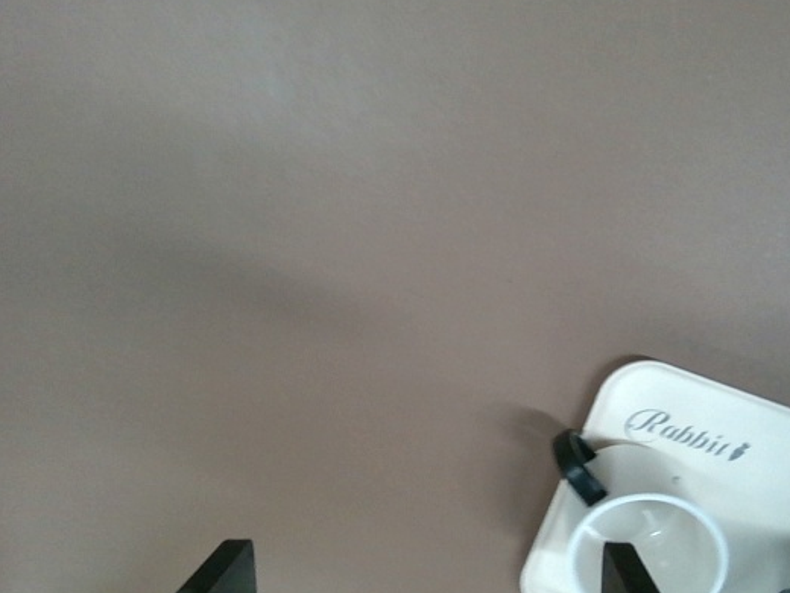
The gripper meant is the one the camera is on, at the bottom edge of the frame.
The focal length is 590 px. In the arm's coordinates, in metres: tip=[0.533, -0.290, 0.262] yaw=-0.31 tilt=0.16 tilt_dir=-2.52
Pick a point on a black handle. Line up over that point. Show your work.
Black handle: pixel (570, 447)
Where the gripper would land: (487, 357)
Offset right in the picture ≈ 0.055 m
Offset up in the picture ≈ -0.044 m
Picture right, in the arm's axes = (cos(yaw), sin(yaw)) = (cos(-0.31), sin(-0.31)) = (0.952, -0.305)
Picture up, in the arm's axes = (-sin(yaw), cos(yaw)) = (0.305, 0.952)
Move = offset right × picture right + offset up × picture up = 0.055 × (0.952, -0.305) + (-0.044) × (0.305, 0.952) = (0.039, -0.059) m
Target = tip + move = (0.533, -0.290) + (0.039, -0.059) = (0.572, -0.349) m
Length of the move = √(0.039² + (-0.059)²) = 0.071 m
Lined up to begin with (within 0.02 m)? 0.071 ≥ 0.02, so no
